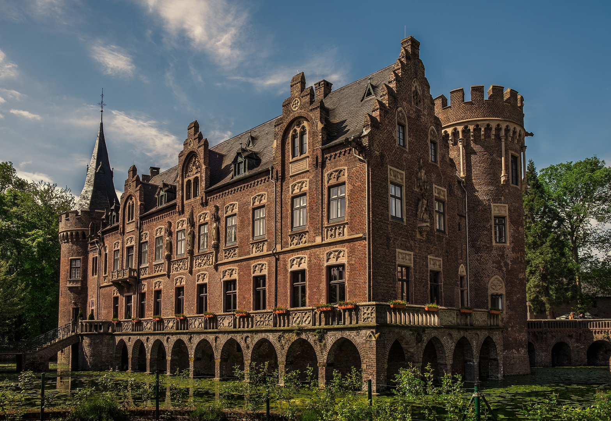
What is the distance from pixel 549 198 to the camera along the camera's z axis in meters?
50.7

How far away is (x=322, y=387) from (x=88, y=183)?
3647 centimetres

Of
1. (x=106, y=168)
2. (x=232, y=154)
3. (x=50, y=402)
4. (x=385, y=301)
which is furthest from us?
(x=106, y=168)

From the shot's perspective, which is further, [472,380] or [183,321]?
[183,321]

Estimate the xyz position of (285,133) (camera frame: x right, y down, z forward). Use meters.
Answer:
(-0.96, -3.71, 26.02)

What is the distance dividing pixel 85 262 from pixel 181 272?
16.9 metres

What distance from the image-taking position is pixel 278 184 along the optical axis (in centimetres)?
2606

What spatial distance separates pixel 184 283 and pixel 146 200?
30.9 ft

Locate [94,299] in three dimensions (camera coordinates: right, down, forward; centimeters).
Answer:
(-1688, 717, 4306)

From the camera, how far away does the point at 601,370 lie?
33.8 m

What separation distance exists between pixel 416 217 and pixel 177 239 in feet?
52.7

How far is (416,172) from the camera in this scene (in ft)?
81.7

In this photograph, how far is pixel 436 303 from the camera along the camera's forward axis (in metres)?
25.1

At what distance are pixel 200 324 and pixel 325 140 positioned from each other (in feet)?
39.6

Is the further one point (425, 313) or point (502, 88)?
point (502, 88)

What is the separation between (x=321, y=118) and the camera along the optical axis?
2417cm

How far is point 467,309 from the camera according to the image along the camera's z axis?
24.2 meters

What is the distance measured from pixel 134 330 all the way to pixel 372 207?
66.4 ft

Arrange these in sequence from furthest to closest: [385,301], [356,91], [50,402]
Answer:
[356,91]
[385,301]
[50,402]

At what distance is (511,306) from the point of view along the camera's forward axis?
93.4 feet

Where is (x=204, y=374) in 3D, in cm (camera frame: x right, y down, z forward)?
(-550, 890, 2923)

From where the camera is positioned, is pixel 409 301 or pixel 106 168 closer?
pixel 409 301

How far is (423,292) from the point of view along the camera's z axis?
79.3 ft
